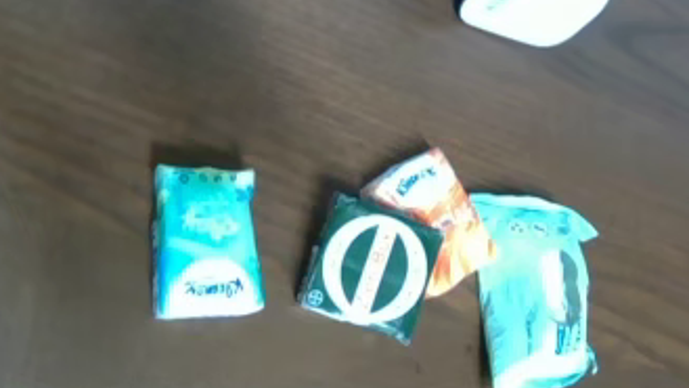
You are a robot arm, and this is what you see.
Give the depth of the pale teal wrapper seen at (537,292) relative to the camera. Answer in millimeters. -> 403
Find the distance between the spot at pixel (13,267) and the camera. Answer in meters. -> 0.313
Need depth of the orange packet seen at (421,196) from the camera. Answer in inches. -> 15.6
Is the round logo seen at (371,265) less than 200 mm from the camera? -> no
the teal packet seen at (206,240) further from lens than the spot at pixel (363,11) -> no
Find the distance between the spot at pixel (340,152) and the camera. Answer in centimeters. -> 41.1
